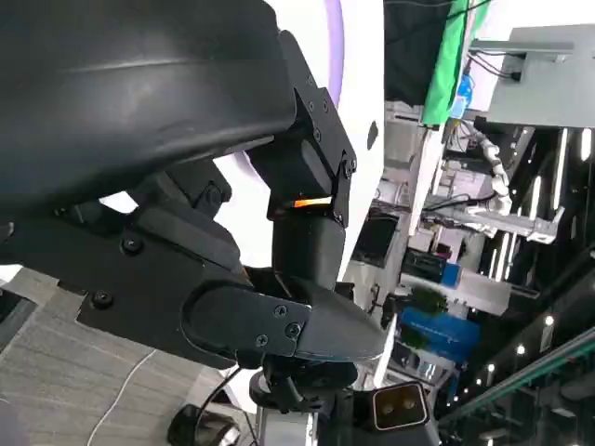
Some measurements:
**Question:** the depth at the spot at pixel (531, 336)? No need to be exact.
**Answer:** About 426 centimetres from the camera.

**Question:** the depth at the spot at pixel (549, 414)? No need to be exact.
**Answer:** About 381 centimetres from the camera.

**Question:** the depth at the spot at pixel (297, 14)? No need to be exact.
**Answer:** About 32 centimetres from the camera.

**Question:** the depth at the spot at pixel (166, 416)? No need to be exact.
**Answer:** About 172 centimetres from the camera.

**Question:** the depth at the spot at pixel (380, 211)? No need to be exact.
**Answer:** About 296 centimetres from the camera.

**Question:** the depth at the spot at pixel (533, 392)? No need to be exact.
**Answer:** About 414 centimetres from the camera.

